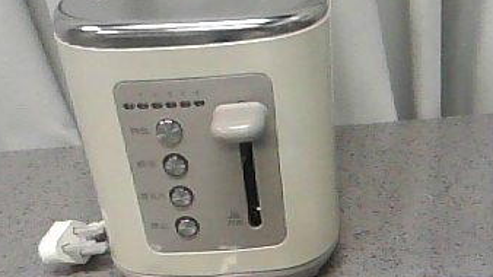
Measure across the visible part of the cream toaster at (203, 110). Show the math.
Physical size ≈ 14.1 cm
Opposite edges: (76, 119), (329, 103)
Size in the image = √((329 - 76)² + (119 - 103)²) = 254 px
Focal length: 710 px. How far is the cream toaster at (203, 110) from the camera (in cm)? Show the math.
Distance from the camera = focal length × physical size / size in the image = 710 × 14.1 / 254 = 39.4 cm
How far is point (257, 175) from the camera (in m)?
0.405
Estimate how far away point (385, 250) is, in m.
0.500
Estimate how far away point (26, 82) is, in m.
0.631
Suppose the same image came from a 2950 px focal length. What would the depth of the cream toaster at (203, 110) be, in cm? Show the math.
Distance from the camera = focal length × physical size / size in the image = 2950 × 14.1 / 254 = 163.8 cm
